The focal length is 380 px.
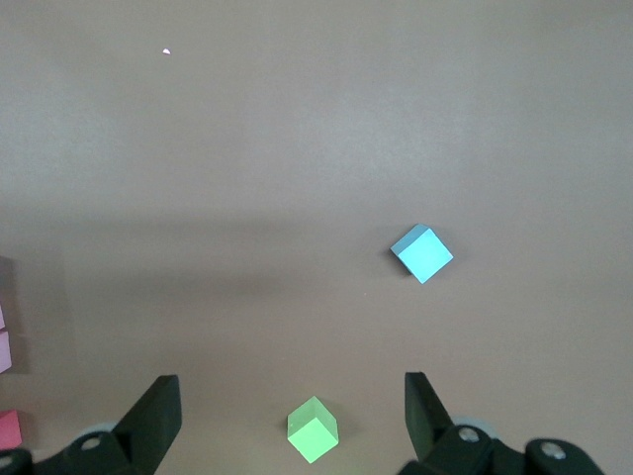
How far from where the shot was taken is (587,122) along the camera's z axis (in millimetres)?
586

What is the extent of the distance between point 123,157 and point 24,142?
150mm

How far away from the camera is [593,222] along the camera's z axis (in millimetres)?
612

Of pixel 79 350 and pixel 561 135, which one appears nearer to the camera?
pixel 561 135

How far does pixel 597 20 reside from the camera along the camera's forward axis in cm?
56.1

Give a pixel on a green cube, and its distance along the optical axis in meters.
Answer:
(312, 428), 0.600 meters

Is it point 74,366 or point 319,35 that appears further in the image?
point 74,366

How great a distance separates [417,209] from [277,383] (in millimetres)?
372

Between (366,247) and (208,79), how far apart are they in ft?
1.151

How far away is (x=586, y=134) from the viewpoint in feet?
1.931

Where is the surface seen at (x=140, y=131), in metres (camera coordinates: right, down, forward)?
(-0.269, -0.164, 0.576)

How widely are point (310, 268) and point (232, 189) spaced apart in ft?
0.570

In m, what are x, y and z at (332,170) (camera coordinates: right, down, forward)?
(0.022, -0.105, 0.592)

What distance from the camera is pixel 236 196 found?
59.5 cm

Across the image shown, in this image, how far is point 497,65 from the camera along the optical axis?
57.0 cm

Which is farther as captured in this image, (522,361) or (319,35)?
(522,361)

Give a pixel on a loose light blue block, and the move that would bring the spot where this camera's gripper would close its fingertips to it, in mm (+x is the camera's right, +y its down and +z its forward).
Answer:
(423, 252), offset (163, -40, 391)

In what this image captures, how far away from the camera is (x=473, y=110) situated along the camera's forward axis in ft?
1.905

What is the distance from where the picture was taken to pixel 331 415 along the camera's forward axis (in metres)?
0.660
